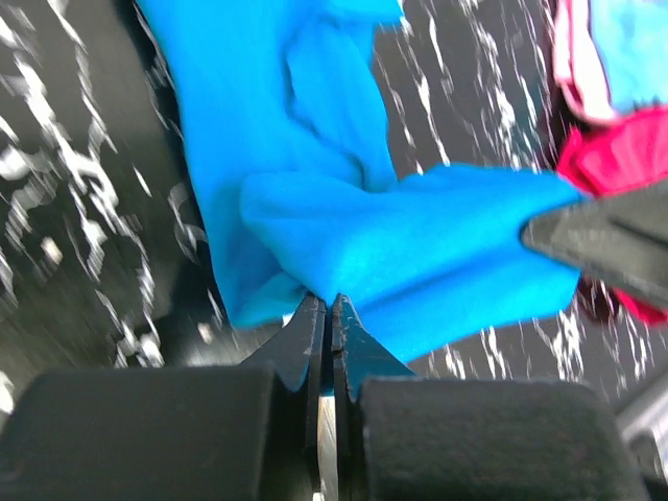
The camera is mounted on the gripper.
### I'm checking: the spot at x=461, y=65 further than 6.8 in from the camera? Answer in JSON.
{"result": true}

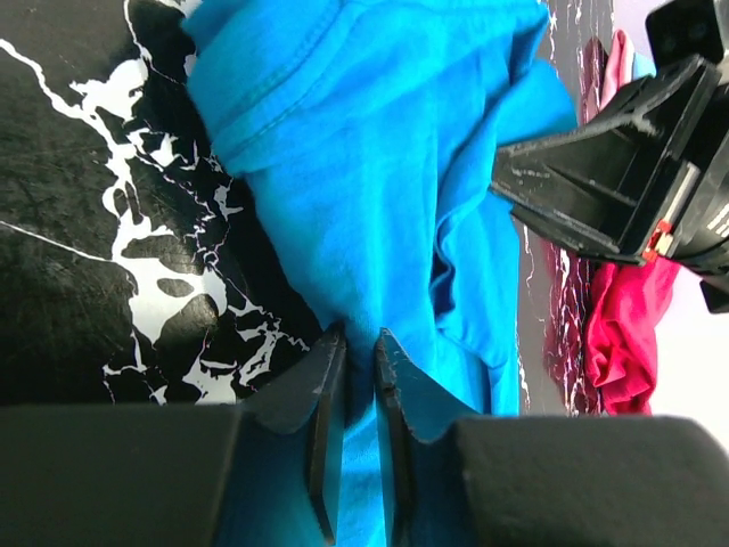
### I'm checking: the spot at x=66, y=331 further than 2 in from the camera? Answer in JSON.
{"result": true}

